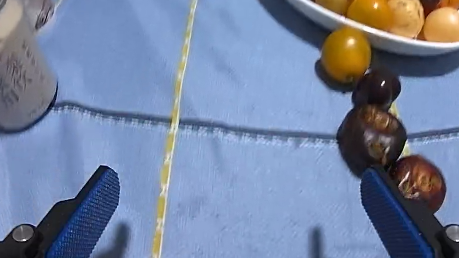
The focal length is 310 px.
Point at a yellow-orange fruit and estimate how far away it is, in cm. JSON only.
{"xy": [345, 54], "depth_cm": 20.4}
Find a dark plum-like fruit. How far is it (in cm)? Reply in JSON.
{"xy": [377, 89], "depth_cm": 19.2}
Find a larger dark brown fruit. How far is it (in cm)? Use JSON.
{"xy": [371, 138], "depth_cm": 16.8}
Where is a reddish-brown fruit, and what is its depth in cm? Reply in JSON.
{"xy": [418, 181], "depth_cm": 15.0}
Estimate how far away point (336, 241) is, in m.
0.148
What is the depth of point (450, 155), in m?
0.182
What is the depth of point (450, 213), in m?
0.153
